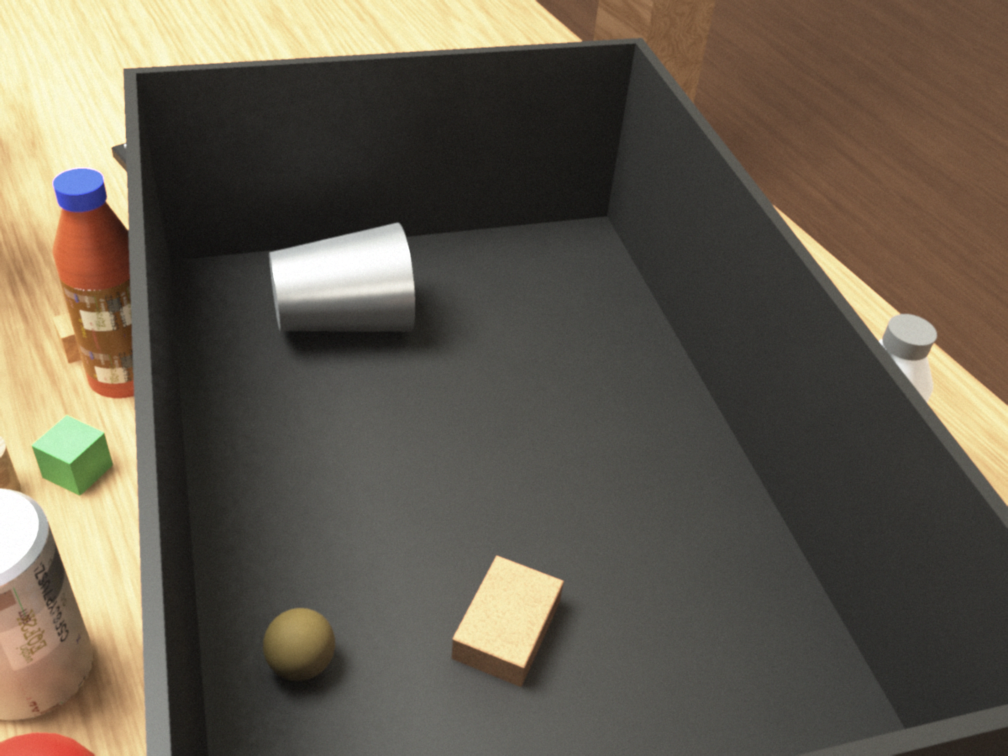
Comparing how far the cup near (346, 283) and the ball near (299, 644) are from the camera, the nearer is the ball.
The z-distance from the camera to the box near (507, 621) is six hundred thirteen millimetres.
Between pixel (755, 170) and the bottle near (96, 280), the greater distance from the camera belongs to pixel (755, 170).
